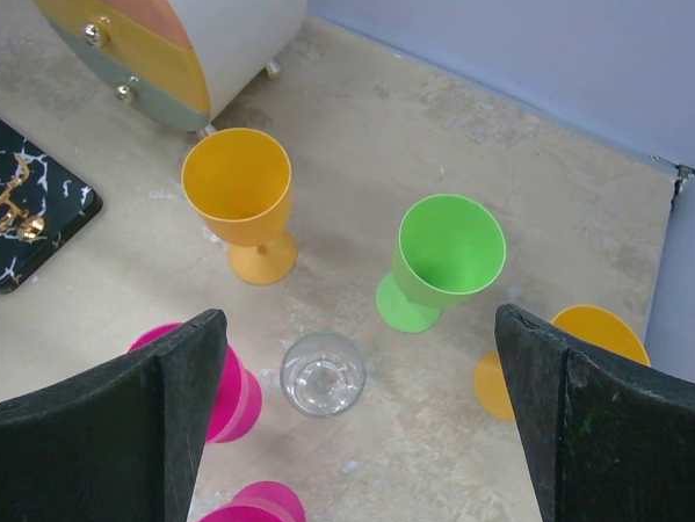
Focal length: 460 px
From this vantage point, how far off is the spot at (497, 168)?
57.1 centimetres
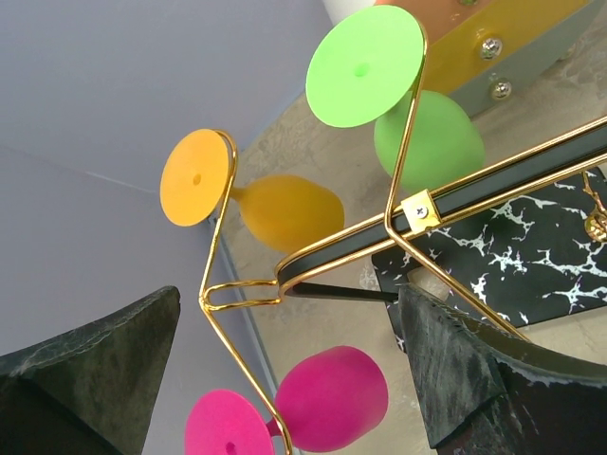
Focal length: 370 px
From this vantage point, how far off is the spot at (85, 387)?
8.4 centimetres
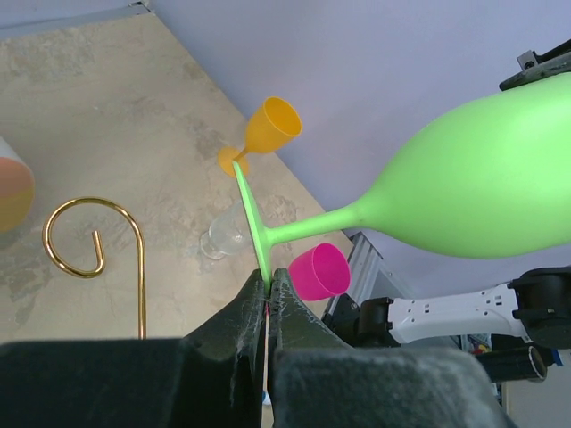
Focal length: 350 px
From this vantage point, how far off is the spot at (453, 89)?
63.0 centimetres
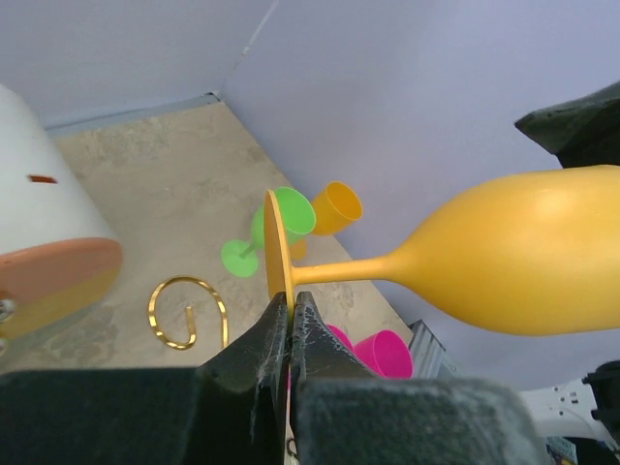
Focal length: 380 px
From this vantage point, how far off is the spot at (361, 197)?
84.1 centimetres
